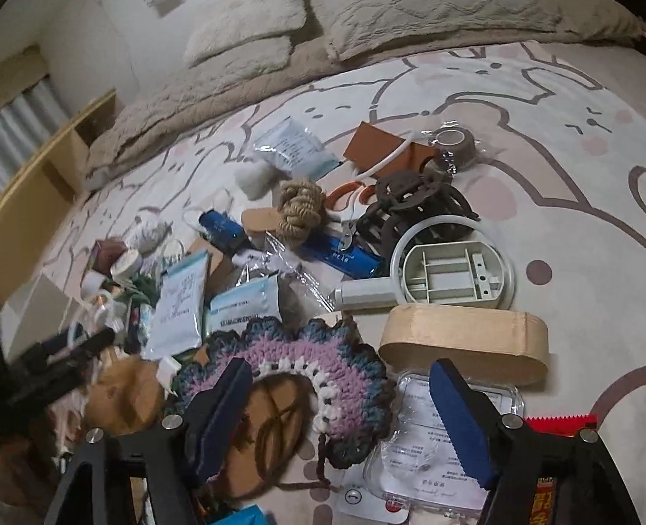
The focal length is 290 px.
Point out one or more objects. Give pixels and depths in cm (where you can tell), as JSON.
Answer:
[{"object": "oval wooden box", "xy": [462, 339], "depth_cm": 11.6}, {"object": "clear plastic case", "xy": [439, 439]}]

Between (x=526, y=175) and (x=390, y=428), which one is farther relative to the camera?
(x=526, y=175)

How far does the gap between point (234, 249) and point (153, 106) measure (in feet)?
2.409

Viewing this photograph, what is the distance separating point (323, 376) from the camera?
0.429ft

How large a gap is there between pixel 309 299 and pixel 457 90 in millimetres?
376

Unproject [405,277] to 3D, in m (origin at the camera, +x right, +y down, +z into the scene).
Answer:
(0.050, 0.009, 0.173)

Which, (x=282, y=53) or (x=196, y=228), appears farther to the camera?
(x=282, y=53)

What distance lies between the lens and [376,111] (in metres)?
0.378

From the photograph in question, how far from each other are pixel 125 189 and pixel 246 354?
745mm

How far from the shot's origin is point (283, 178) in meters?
0.344

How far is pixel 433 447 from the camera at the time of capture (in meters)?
0.111

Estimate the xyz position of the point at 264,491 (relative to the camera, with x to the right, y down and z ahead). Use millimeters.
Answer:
(-38, 136, 134)

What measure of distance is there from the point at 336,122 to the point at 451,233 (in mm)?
285

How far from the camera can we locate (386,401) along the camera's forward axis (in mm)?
118

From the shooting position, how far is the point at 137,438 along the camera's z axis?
60mm

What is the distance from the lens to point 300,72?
603 mm

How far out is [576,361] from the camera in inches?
4.43

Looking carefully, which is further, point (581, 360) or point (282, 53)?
point (282, 53)
